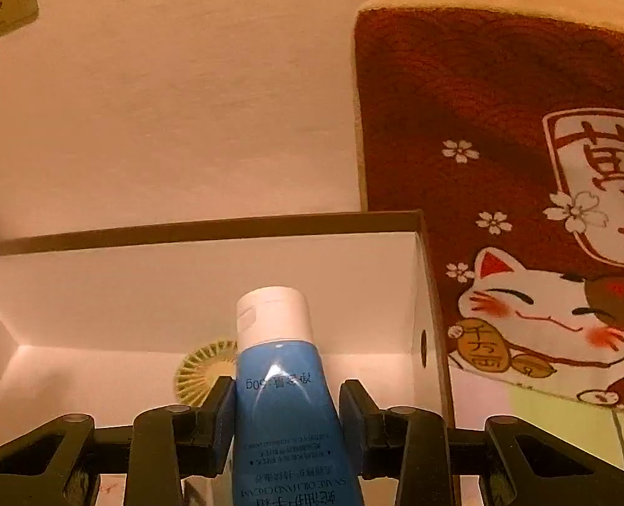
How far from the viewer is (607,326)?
214 mm

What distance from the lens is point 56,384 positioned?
1.030ft

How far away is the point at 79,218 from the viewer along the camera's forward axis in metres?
0.465

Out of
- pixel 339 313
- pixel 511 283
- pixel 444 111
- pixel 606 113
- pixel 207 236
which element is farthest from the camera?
pixel 339 313

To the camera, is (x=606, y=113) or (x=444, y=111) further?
(x=444, y=111)

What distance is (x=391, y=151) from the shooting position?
0.738ft

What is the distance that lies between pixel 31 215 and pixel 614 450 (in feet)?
1.915

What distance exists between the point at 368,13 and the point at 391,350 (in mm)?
208

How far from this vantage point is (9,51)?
343 millimetres

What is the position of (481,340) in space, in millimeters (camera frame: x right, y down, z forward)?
(104, 52, 266)

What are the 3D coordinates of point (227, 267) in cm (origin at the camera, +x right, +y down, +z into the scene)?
(-4.8, 0.8, 26.5)

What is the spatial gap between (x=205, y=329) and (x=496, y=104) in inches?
8.85

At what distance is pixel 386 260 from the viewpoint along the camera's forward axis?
25.1 centimetres

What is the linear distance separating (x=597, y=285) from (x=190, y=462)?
211 mm

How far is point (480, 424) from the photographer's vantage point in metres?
0.259

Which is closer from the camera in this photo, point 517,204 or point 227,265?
point 517,204

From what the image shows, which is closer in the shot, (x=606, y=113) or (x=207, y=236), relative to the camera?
(x=606, y=113)

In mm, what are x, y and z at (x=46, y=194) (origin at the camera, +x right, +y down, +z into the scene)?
(-288, -67, 444)

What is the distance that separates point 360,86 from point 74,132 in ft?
1.045

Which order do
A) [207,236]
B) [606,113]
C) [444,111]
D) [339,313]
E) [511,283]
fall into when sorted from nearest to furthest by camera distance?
[606,113] → [444,111] → [511,283] → [207,236] → [339,313]

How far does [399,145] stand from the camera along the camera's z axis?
221 millimetres

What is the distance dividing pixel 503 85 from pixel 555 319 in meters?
0.131

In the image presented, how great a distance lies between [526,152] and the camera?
18.9 cm
